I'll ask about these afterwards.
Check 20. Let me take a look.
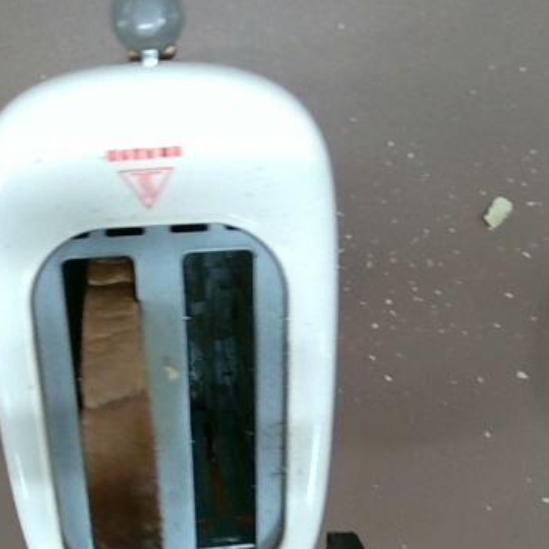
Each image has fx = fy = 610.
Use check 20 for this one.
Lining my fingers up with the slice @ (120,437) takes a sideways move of 7 millimeters to the left.
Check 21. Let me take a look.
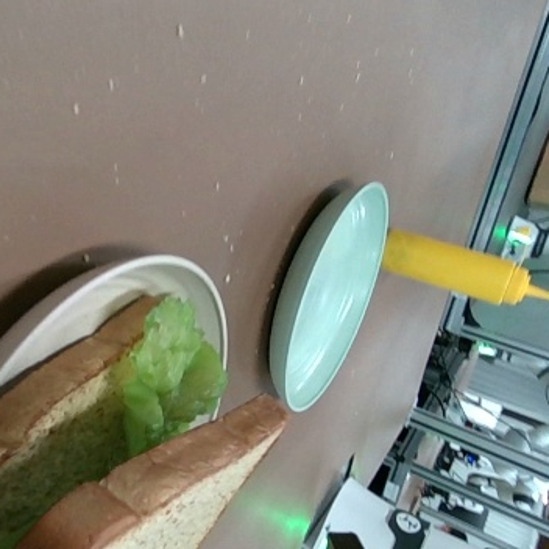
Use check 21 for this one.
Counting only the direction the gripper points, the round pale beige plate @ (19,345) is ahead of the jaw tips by 47 millimeters.
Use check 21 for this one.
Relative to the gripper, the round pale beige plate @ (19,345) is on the left.
